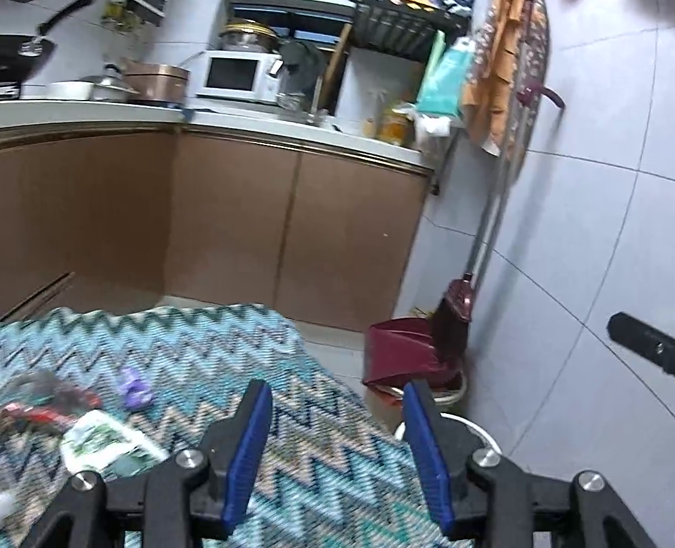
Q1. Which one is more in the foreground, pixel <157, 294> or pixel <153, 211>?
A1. Pixel <153, 211>.

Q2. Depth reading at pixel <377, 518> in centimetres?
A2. 30.1cm.

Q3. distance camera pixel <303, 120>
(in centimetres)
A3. 153.2cm.

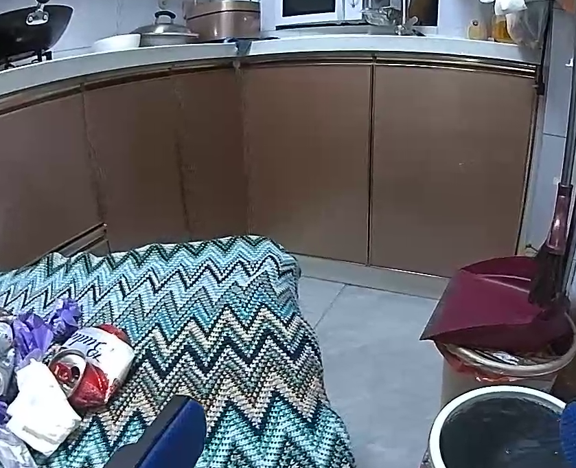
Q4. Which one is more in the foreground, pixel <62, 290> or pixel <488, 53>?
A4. Pixel <62, 290>.

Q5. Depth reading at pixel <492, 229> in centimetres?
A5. 110.7cm.

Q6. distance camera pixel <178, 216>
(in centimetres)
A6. 118.1cm.

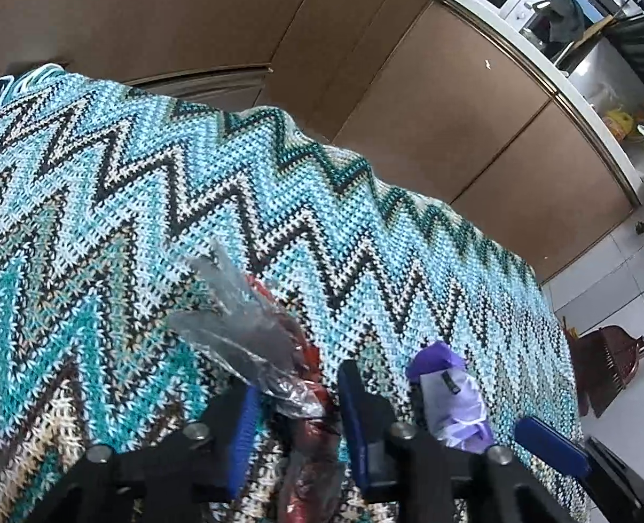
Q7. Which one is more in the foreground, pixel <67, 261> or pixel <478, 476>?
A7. Pixel <478, 476>.

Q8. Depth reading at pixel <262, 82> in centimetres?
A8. 47.4cm.

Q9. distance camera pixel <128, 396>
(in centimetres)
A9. 9.2cm.

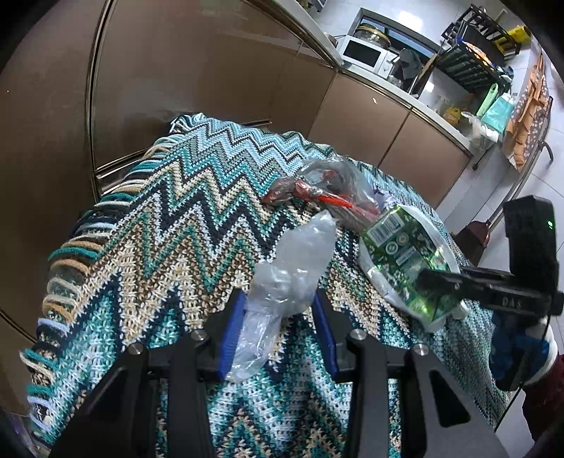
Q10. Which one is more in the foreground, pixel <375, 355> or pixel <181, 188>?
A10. Pixel <375, 355>.

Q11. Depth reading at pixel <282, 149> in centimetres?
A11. 33.9cm.

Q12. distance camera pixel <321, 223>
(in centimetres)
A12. 12.0cm.

